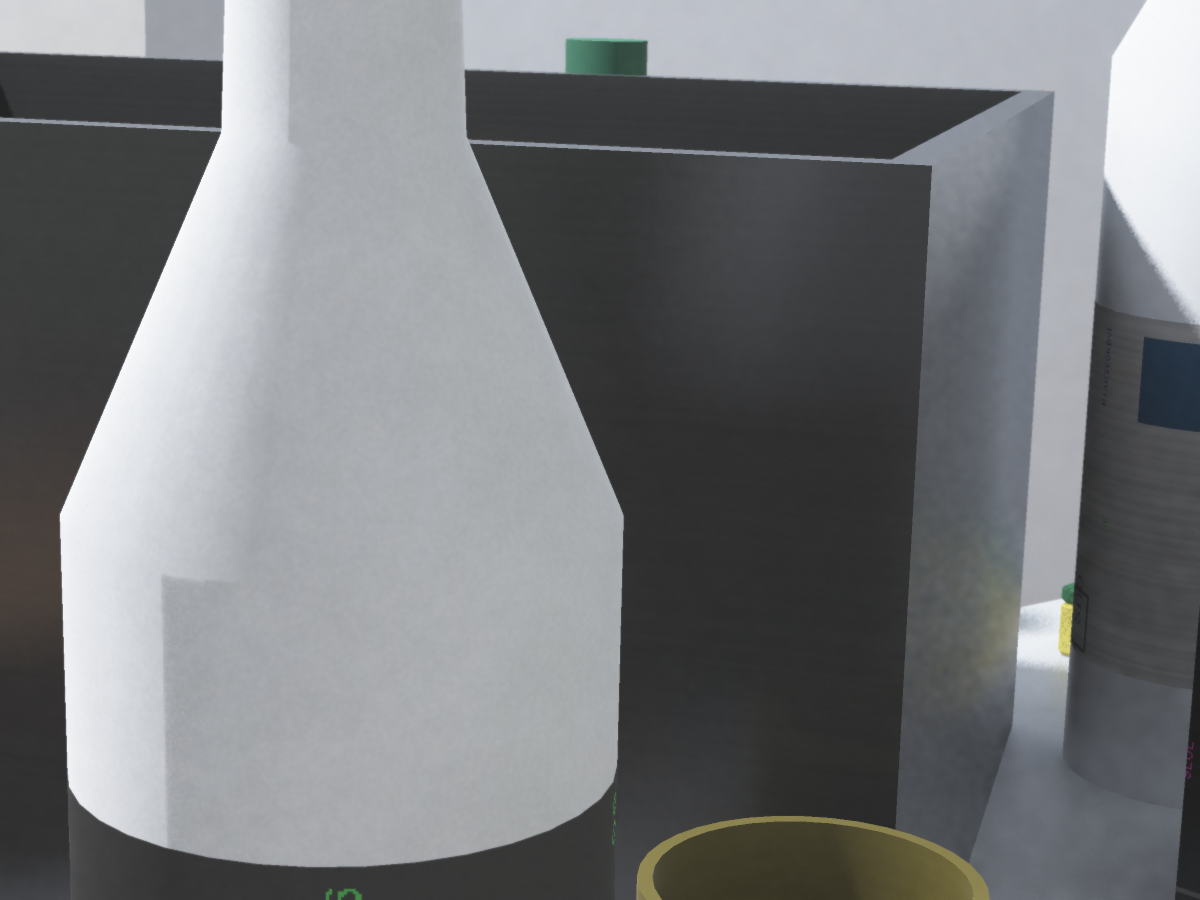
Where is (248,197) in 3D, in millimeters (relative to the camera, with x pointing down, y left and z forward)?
(-32, 44, 278)

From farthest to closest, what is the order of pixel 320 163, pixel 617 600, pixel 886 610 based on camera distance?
pixel 886 610
pixel 617 600
pixel 320 163

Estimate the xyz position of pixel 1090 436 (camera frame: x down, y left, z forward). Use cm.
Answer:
(-0.4, -15.8, 71.8)

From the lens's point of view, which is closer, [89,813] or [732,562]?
[89,813]

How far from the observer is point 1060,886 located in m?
0.644

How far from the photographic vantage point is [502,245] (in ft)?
0.953

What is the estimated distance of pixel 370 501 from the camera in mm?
269

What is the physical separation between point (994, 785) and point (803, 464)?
285 millimetres

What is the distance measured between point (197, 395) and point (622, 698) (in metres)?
0.233

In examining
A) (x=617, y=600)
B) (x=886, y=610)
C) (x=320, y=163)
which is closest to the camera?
(x=320, y=163)

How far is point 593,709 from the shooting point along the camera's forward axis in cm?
29.3

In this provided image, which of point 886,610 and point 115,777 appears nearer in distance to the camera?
point 115,777

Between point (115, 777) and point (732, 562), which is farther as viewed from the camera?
point (732, 562)

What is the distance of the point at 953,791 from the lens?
598mm

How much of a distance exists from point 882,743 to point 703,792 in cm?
4.2

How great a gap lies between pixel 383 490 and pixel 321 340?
2.0 cm

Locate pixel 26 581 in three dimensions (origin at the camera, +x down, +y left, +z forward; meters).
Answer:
(0.031, 0.137, 0.529)

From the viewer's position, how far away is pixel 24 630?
0.532m

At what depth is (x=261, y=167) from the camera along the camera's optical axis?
278mm

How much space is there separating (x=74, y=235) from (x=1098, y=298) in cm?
34.6

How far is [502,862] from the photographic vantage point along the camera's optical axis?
28.3 cm

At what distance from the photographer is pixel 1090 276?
3220 mm

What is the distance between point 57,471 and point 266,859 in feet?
0.869
